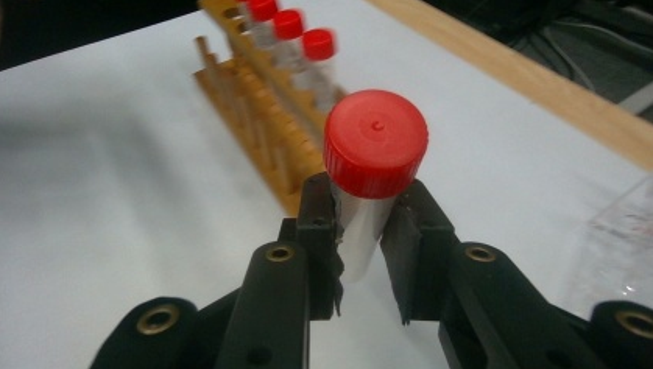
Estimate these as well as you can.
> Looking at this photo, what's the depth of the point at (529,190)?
28.8 cm
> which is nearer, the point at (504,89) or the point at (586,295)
The point at (586,295)
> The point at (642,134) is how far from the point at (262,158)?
39.1 cm
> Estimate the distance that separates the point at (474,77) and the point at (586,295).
24.8 cm
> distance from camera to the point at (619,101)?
125.3 cm
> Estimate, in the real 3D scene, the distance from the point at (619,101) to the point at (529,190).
137.1 cm
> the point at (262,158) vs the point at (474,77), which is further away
The point at (474,77)
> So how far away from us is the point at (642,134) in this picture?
35.1 cm
